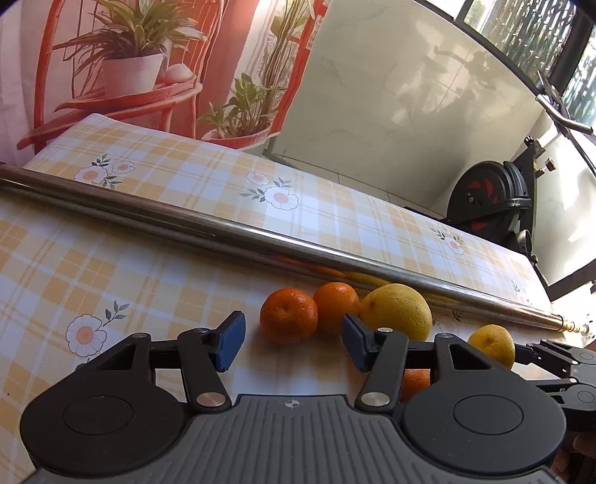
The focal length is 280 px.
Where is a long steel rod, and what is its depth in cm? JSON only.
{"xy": [185, 226], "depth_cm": 20.2}
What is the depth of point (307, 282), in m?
0.230
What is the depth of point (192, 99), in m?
0.583
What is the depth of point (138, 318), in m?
0.163
